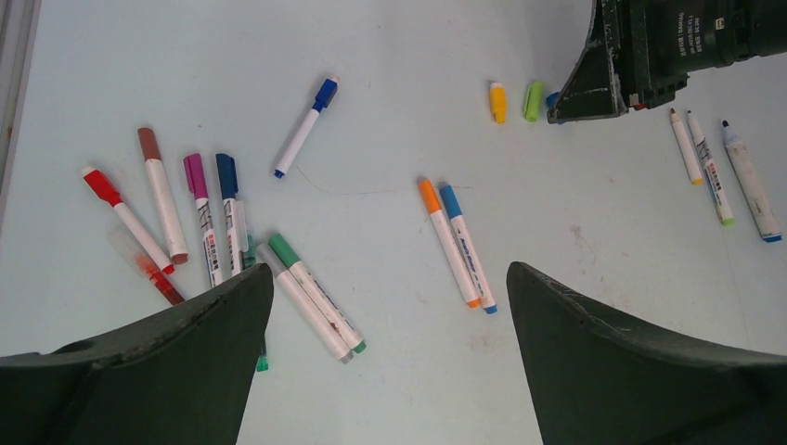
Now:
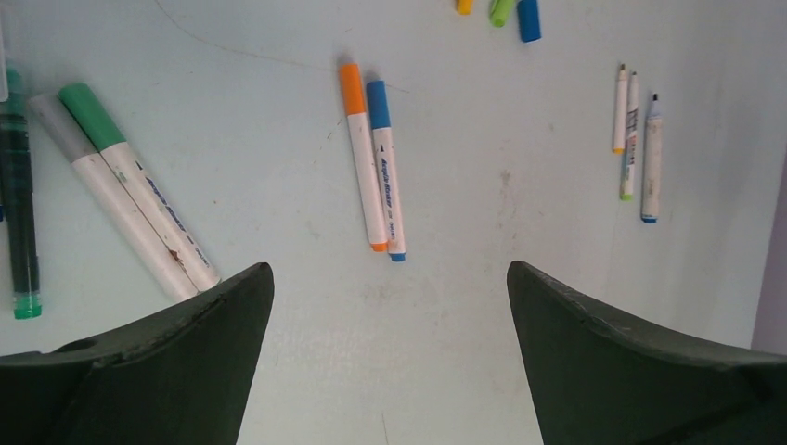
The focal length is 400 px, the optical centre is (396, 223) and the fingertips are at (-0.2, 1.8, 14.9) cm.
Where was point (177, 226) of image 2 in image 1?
[332, 306]
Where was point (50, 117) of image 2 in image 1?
[265, 254]
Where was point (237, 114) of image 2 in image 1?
[359, 231]
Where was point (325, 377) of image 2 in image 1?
[451, 416]
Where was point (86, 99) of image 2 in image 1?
[280, 241]
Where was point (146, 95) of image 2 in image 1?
[308, 232]
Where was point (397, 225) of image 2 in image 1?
[483, 285]
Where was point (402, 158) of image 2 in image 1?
[476, 234]
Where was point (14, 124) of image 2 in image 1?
[251, 262]
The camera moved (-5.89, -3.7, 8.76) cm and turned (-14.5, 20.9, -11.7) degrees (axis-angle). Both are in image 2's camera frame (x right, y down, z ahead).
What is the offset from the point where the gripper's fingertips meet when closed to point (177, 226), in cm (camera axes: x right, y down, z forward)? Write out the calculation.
Same point in image 1: (332, 306)
Lens distortion: small
Without the rotation = (332, 306) rotated by (14.5, -20.9, 11.7) degrees = (161, 175)
Parallax in y = 175 − 226 = -51 px
Pixels from centre = 175 − 223 = -48 px
Depth = (focal length × move down − pixels from centre × move ahead) ÷ parallax = (400 × (-3.7) − (-48) × 8.76) ÷ (-51) = (-1480 − (-420.48)) ÷ (-51) = -1059.52 ÷ (-51) = 20.8 cm
Right of the camera = (x − centre x) × depth ÷ focal length = (177 − 396) × 20.8 ÷ 400 = -11.4 cm
Down from the camera = (y − centre y) × depth ÷ focal length = (226 − 223) × 20.8 ÷ 400 = 0.2 cm
From the fingertips = (right, down, depth) − fingertips = (-11.4, 0.2, 20.8) − (-0.2, 1.8, 14.9) = (-11.2, -1.6, 5.9) cm
Would the fingertips close on that exact spot? no
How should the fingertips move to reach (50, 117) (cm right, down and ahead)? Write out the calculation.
Same point in image 1: (265, 254)
Lens distortion: small, but the point shifts too little to triangulate reliably
Estimated depth ≈ 18.0 cm
Right of the camera ≈ -15.8 cm
Down from the camera ≈ -4.8 cm
From the fingertips = (right, down, depth) − fingertips = (-15.8, -4.8, 18.0) − (-0.2, 1.8, 14.9) = (-15.6, -6.6, 3.1) cm
Would the fingertips close on that exact spot? no
